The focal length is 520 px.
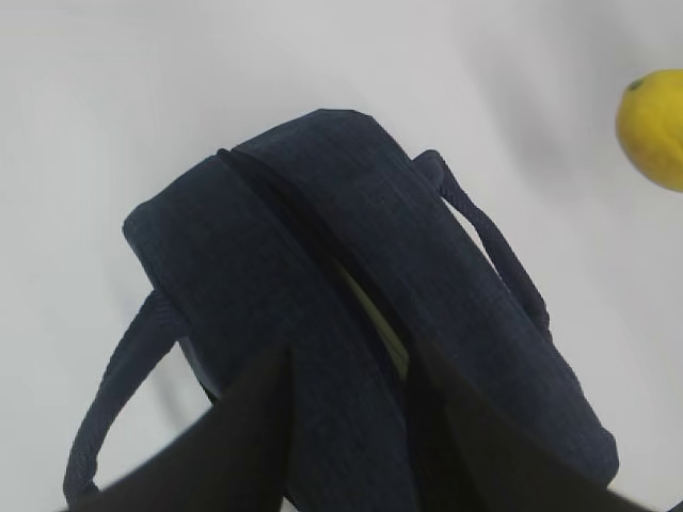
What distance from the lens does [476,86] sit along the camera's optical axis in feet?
1.365

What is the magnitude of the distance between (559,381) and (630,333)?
9.60 inches

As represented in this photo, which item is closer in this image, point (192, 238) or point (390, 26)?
point (192, 238)

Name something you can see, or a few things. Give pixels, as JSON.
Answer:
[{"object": "bag", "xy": [352, 213]}]

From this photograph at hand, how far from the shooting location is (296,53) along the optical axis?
0.398 m

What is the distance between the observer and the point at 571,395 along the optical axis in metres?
0.210

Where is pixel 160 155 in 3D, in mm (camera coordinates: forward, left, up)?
(373, 128, 59)

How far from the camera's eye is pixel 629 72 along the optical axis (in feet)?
1.439

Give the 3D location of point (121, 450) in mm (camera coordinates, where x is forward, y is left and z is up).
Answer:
(343, 143, -137)

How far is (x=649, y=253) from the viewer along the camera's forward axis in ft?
1.383

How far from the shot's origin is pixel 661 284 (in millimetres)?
420

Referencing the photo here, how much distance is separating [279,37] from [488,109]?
17.1 cm

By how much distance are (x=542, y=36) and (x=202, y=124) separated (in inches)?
11.07

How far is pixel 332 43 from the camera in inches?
15.88

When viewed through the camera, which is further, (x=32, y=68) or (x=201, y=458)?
(x=32, y=68)

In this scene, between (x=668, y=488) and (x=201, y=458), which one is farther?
(x=668, y=488)

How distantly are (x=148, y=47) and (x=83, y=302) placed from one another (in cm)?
18.6

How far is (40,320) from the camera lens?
346mm
